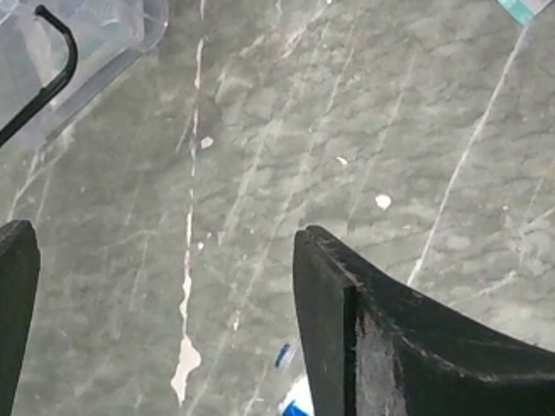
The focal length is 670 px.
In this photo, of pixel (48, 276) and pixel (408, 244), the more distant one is pixel (48, 276).
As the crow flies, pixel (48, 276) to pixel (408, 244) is 25 centimetres.
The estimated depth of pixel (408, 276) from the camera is 33 centimetres.
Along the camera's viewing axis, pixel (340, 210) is 34 centimetres out.
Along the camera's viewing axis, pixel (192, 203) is 39 centimetres out.
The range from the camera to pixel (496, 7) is 31 centimetres.
